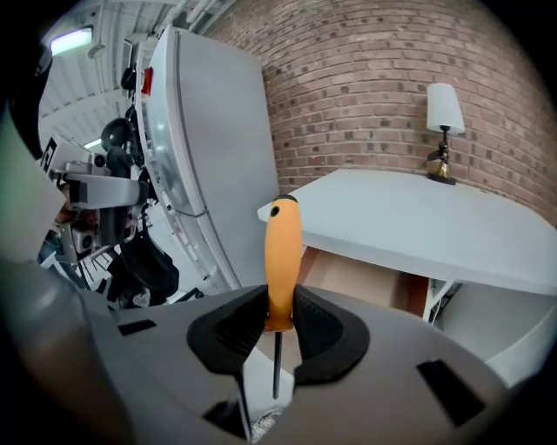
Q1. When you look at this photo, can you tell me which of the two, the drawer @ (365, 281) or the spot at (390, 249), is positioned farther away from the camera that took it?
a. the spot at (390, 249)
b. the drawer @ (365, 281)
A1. b

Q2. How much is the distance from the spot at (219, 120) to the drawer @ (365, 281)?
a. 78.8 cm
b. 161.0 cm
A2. a

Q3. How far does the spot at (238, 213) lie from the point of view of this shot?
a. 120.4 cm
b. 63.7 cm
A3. b

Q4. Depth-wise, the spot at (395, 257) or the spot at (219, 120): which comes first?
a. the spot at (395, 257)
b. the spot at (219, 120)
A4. a

